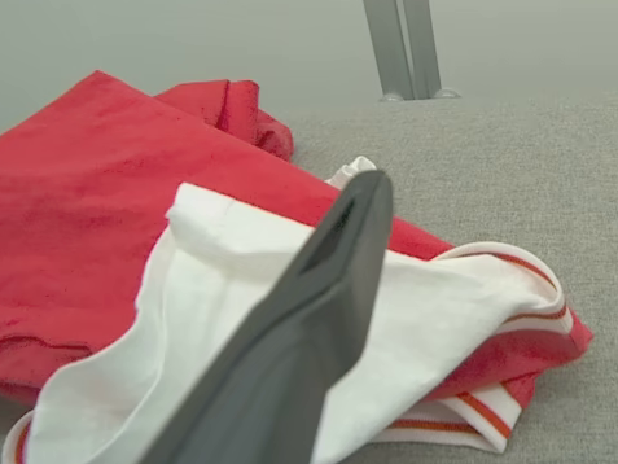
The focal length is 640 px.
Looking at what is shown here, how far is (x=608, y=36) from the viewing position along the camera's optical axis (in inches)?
26.36

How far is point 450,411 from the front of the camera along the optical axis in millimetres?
233

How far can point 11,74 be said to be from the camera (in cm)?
97.2

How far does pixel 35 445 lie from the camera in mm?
233

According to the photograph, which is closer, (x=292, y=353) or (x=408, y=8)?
(x=292, y=353)

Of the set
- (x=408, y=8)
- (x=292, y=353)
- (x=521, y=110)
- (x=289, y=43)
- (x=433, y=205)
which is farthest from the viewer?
(x=289, y=43)

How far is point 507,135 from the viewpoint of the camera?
0.392 metres

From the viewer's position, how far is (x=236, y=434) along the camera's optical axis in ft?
0.237

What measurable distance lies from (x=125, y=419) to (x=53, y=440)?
0.067 feet

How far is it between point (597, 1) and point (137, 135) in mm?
559

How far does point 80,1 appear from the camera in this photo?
2.850 ft

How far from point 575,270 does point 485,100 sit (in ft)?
0.676

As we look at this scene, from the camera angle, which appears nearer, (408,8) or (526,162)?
(526,162)

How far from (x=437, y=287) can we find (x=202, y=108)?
0.702 feet

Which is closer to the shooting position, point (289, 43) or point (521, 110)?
point (521, 110)

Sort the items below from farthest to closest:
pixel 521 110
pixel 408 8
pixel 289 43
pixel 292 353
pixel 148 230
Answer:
pixel 289 43 > pixel 408 8 > pixel 521 110 > pixel 148 230 > pixel 292 353

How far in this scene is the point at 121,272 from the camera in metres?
0.276

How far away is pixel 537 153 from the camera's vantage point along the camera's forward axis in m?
0.362

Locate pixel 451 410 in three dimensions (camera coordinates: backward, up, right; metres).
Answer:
(-0.232, -0.063, 0.050)

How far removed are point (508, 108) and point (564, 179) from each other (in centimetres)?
10.7

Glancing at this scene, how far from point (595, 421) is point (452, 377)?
0.054m

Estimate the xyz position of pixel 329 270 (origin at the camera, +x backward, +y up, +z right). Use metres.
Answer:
(-0.091, -0.005, 0.003)

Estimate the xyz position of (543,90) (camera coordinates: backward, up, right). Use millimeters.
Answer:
(-733, 169, 279)
